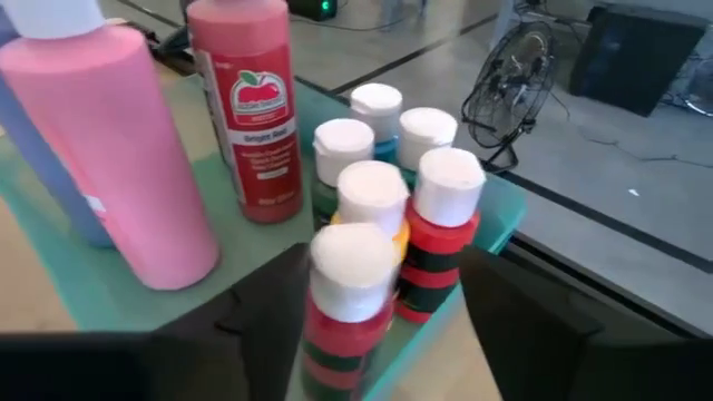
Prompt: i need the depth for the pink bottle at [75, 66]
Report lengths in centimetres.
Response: 12.4

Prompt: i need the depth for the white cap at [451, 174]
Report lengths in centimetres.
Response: 14.0

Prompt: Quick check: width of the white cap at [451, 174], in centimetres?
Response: 2.4

